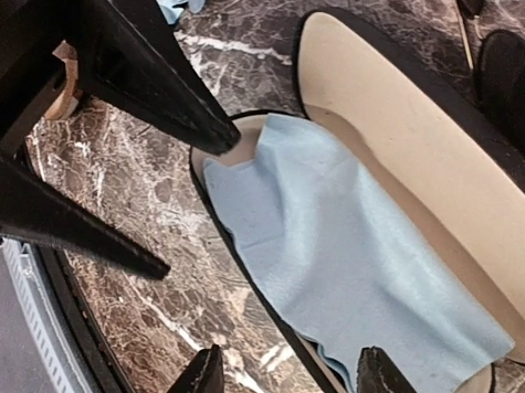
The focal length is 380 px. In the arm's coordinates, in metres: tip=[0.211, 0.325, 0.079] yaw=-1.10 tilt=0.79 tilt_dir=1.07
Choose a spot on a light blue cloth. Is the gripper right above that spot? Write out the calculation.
Light blue cloth: pixel (355, 262)
Spot straight below the gripper: (323, 347)
Offset right in the image: about 0.002 m
Offset up in the image: about 0.026 m
Image right, in the arm's axes = (cos(yaw), sin(yaw)) = (cos(-1.10), sin(-1.10)) = (0.454, -0.891)
Image up, in the arm's axes = (-sin(yaw), cos(yaw)) = (0.891, 0.454)
Move = offset right * image right + offset up * image up = 0.002 * (0.454, -0.891) + 0.026 * (0.891, 0.454) = (0.024, 0.010) m
Target = tip + move = (0.211, 0.325) + (0.024, 0.010) = (0.235, 0.335) m
Distance to move = sqrt(0.024^2 + 0.010^2) = 0.026 m
Lined up (within 0.02 m)? 0.026 >= 0.02, so no
